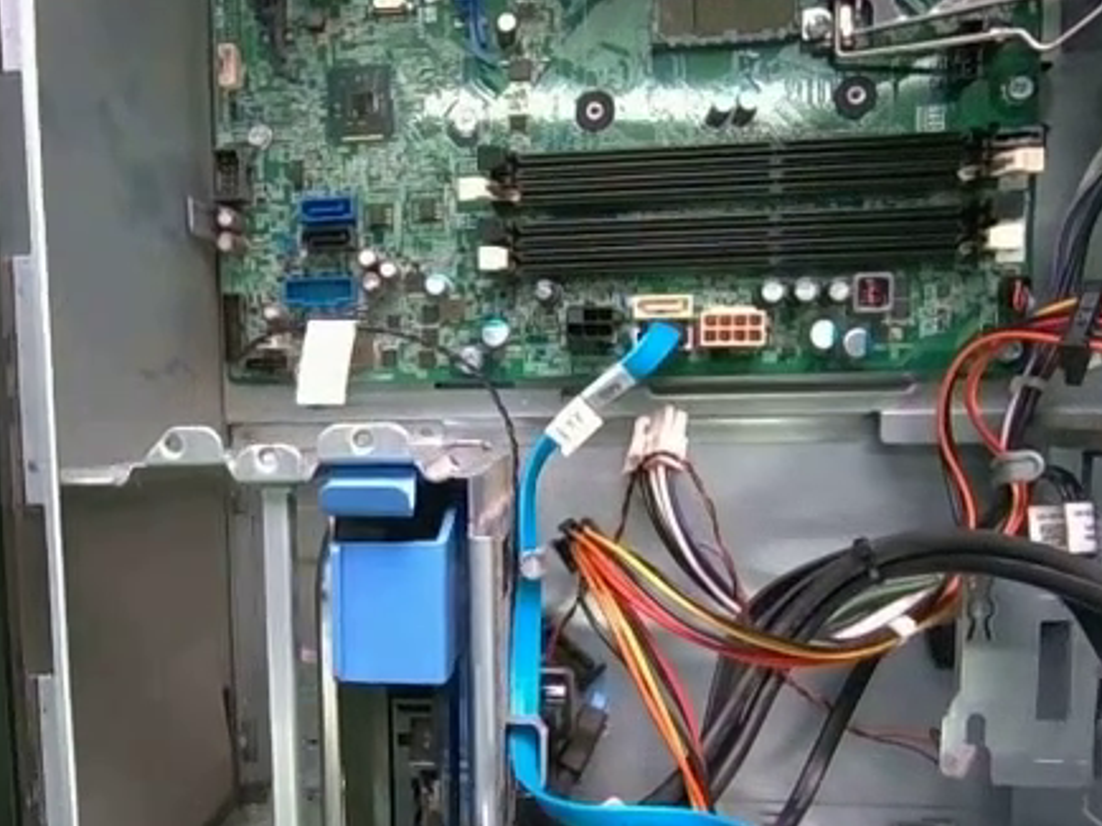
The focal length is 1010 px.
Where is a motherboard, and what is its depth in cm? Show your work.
Location: (534, 120)
Edges: (219, 134), (1037, 134)
Size in the image = 1037 - 219 = 818 px
Physical size ~ 23.9 cm
Depth = focal length * physical size / size in the image = 1010 * 23.9 / 818 = 29.5 cm
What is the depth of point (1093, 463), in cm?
25.6
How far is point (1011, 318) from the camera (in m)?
0.289
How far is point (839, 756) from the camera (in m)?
0.323
